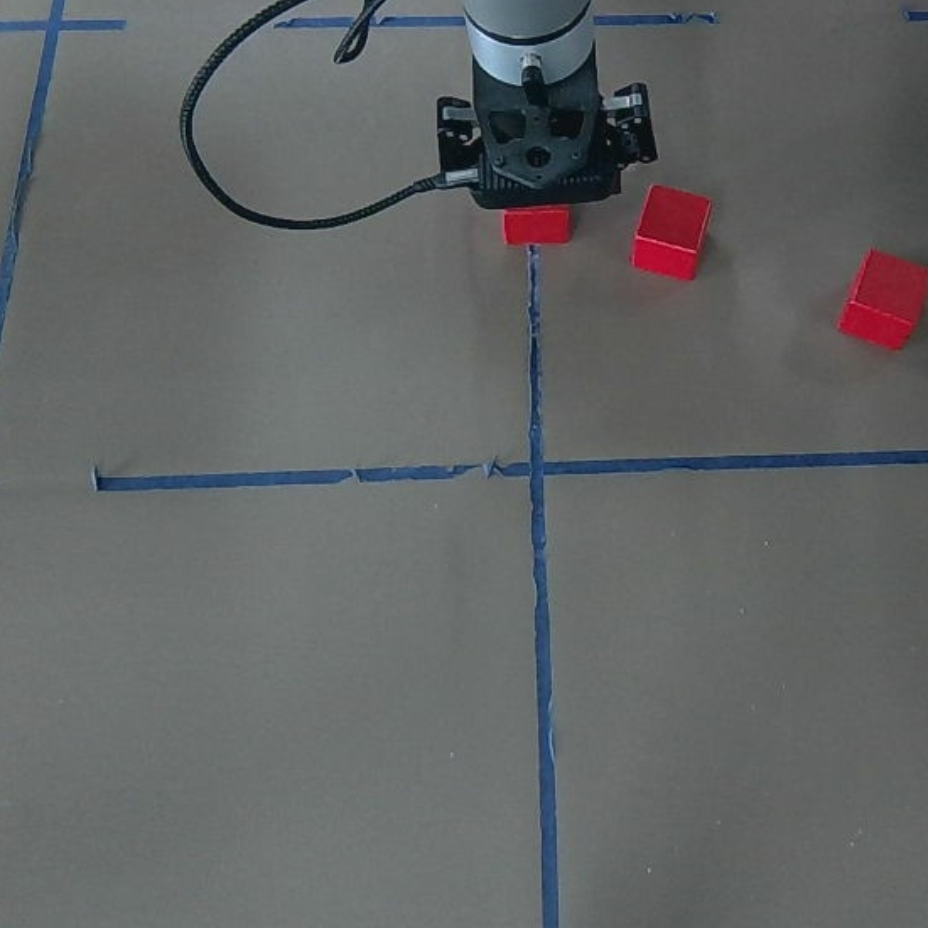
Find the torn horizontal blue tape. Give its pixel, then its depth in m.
(225, 480), 0.821 m
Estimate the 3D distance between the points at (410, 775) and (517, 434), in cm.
23.9
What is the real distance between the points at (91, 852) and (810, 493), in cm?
52.2
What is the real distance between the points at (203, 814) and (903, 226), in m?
0.65
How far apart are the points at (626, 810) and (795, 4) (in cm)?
66.6
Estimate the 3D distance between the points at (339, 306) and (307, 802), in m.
0.35
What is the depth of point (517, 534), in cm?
81.6
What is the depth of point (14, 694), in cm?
75.7
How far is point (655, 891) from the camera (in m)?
0.72
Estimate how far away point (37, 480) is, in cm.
81.5
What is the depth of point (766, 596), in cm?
80.7
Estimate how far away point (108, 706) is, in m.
0.76
